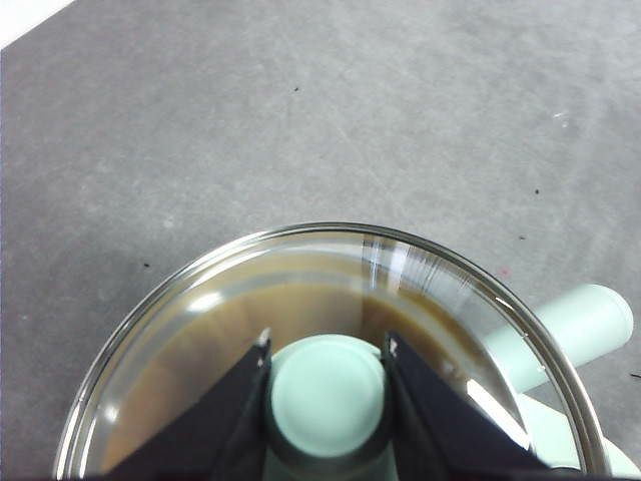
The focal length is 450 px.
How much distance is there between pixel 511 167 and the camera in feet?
1.338

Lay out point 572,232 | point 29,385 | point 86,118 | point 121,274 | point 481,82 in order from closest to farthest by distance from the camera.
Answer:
point 29,385 < point 121,274 < point 572,232 < point 86,118 < point 481,82

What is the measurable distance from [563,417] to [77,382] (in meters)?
0.285

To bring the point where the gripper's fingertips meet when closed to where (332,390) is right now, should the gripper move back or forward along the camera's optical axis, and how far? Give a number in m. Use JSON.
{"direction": "back", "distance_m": 0.021}

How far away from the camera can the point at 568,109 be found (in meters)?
0.449

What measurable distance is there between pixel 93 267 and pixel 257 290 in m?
0.230

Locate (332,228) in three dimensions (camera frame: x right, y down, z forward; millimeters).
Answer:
(1, -5, 176)

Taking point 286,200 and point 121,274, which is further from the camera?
point 286,200

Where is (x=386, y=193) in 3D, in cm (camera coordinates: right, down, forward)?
(5.0, -4.0, 38.8)

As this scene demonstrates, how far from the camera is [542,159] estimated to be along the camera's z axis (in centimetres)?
41.4

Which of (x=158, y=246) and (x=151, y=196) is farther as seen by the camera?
(x=151, y=196)

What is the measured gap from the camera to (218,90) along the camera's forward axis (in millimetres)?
445

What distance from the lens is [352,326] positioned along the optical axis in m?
0.165

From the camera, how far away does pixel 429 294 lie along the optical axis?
16.5 centimetres

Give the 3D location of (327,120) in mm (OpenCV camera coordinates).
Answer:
(-1, -114, 431)

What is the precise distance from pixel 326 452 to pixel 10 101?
0.480 m

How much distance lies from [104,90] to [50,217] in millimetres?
147

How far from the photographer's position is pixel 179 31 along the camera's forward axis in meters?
0.489

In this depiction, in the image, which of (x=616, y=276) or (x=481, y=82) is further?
(x=481, y=82)

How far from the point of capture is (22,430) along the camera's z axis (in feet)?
0.922

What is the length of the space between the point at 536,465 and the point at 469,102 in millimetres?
432

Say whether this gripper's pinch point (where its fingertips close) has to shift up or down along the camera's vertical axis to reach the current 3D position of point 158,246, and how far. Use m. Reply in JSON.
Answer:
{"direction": "up", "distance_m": 0.026}

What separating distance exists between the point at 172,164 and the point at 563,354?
34.0cm

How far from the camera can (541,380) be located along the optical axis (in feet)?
0.495

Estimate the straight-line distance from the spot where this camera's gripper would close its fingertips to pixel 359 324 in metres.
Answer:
0.044

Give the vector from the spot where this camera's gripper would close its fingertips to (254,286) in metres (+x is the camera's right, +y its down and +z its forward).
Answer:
(-0.028, -0.013, 0.043)

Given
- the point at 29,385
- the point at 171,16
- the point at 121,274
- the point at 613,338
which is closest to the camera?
the point at 613,338
